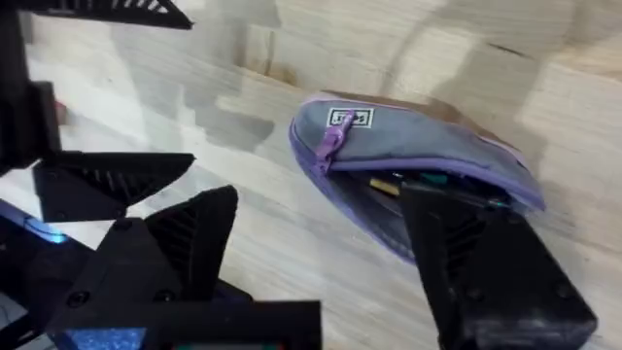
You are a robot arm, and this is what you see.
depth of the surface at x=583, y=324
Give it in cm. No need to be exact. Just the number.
10
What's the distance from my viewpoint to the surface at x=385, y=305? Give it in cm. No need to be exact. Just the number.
41
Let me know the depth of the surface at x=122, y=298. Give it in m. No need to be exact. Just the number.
0.11
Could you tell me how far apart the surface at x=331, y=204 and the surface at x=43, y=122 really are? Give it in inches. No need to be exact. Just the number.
11
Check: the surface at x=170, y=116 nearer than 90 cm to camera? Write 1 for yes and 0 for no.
1
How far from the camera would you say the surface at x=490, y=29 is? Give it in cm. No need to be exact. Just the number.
30
